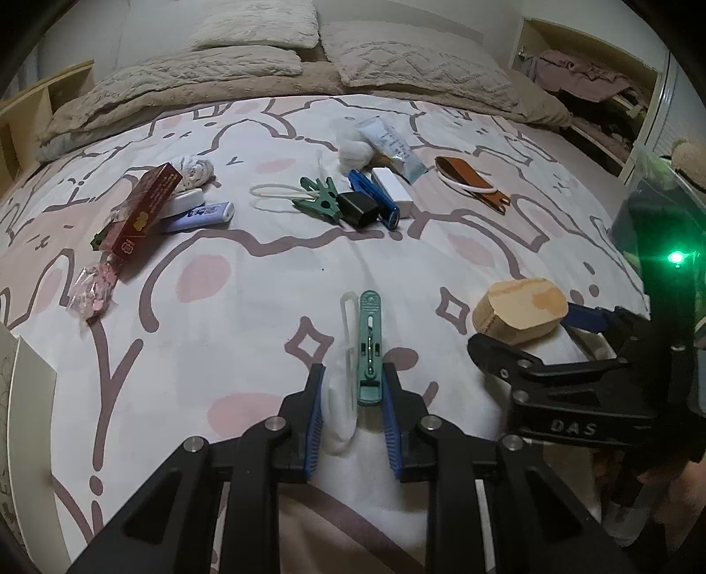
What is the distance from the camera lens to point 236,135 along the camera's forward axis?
0.323m

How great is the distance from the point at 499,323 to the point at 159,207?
267mm

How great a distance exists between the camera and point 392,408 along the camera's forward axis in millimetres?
88

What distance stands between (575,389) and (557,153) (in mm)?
825

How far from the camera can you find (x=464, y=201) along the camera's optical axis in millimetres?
278

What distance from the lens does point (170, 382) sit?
12.5 cm

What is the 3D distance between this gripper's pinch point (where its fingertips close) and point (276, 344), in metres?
0.046

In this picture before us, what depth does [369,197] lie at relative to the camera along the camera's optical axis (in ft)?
0.712

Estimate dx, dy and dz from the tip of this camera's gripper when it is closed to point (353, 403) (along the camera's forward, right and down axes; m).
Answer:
(0.000, 0.002, 0.016)

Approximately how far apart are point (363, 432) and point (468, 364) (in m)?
0.075

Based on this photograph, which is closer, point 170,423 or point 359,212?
point 170,423

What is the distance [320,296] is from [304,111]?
431mm

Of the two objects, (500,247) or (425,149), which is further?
(425,149)

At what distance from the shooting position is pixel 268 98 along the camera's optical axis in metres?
0.439

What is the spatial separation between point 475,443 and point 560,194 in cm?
50.5

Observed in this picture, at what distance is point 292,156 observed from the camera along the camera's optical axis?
282 millimetres

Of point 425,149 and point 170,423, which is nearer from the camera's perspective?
point 170,423

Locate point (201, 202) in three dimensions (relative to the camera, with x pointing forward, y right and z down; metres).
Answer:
(0.216, -0.140, -0.094)

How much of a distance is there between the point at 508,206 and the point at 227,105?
1.884ft

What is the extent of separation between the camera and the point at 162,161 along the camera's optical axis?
0.934 ft

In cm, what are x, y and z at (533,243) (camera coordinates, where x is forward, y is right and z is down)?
(24.5, 20.3, -6.6)

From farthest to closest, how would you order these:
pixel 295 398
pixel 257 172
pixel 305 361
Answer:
1. pixel 257 172
2. pixel 305 361
3. pixel 295 398

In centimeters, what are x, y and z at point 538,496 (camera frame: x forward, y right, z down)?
(4.5, 5.1, 5.2)

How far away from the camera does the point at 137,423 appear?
106 mm

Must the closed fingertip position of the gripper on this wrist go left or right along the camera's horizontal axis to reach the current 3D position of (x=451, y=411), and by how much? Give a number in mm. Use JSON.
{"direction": "right", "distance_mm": 55}

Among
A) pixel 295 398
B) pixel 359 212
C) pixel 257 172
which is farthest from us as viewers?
pixel 257 172

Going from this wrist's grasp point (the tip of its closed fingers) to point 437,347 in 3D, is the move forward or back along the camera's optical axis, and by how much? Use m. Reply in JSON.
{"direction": "forward", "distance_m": 0.025}
